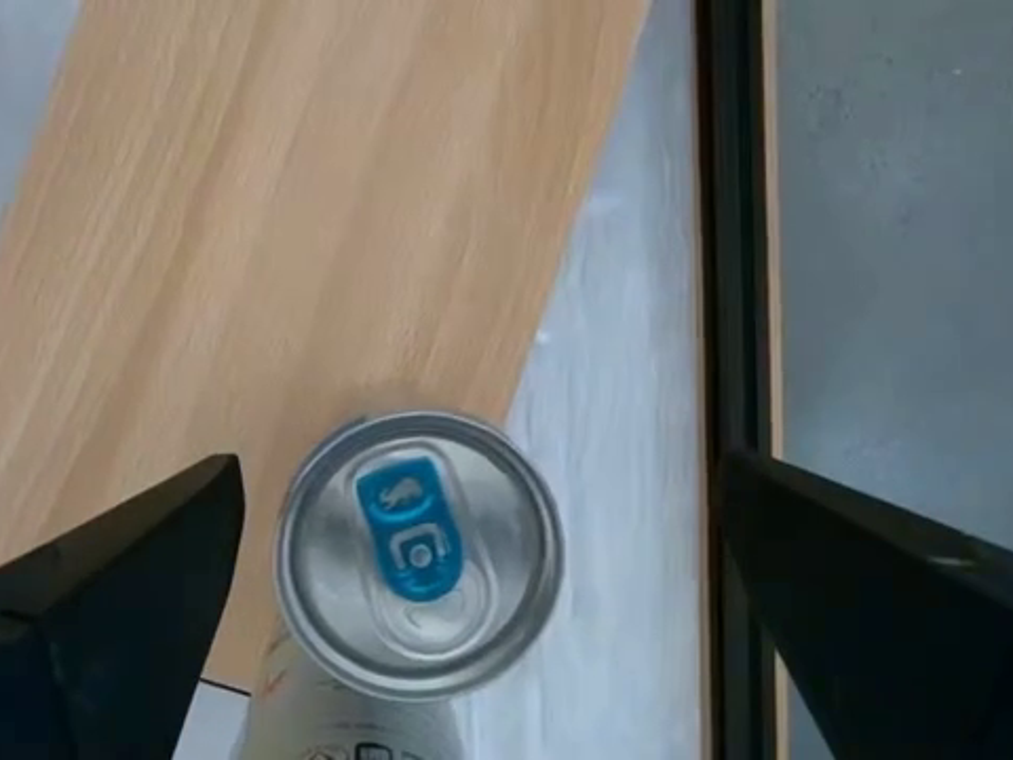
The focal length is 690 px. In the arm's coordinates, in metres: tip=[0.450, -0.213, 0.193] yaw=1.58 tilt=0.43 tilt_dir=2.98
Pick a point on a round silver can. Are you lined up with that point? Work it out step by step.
Round silver can: pixel (418, 554)
Going straight down, the gripper lands at: (469, 491)
Gap right in the picture: about -0.009 m
Gap up in the picture: about -0.011 m
Picture right, in the arm's axes = (cos(yaw), sin(yaw)) = (cos(1.58), sin(1.58)) = (-0.009, 1.000)
Picture up, in the arm's axes = (-sin(yaw), cos(yaw)) = (-1.000, -0.009)
Move = gap right * picture right + gap up * picture up = -0.009 * (-0.009, 1.000) + (-0.011) * (-1.000, -0.009) = (0.011, -0.009) m
Goal = tip + move = (0.450, -0.213) + (0.011, -0.009) = (0.461, -0.222) m
Length of the move = sqrt(0.011^2 + (-0.009)^2) = 0.014 m
Lined up (within 0.02 m)? 0.014 < 0.02, so yes
